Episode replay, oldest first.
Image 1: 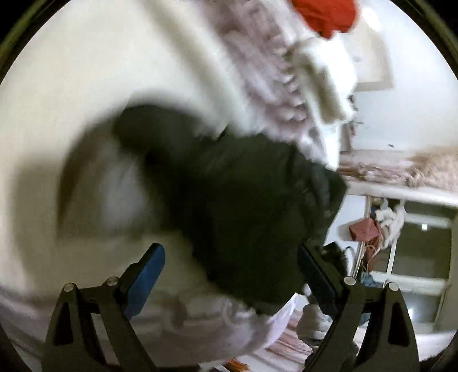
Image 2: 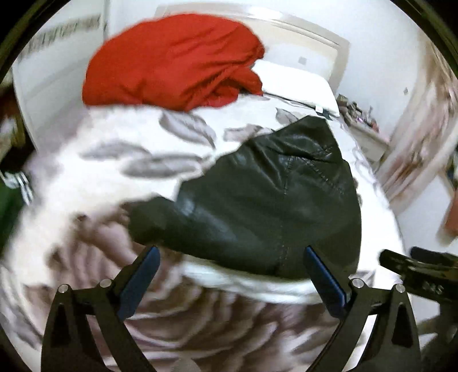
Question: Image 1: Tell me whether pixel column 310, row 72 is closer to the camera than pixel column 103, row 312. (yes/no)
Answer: No

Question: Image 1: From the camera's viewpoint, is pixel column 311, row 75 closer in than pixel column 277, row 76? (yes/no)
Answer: No

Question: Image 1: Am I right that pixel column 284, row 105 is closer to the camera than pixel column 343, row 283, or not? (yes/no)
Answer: No

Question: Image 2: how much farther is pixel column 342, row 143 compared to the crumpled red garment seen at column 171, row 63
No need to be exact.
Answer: Around 6 in

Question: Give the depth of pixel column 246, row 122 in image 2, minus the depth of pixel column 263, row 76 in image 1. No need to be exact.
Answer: 14 in

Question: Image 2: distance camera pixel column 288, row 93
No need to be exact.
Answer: Around 32 in

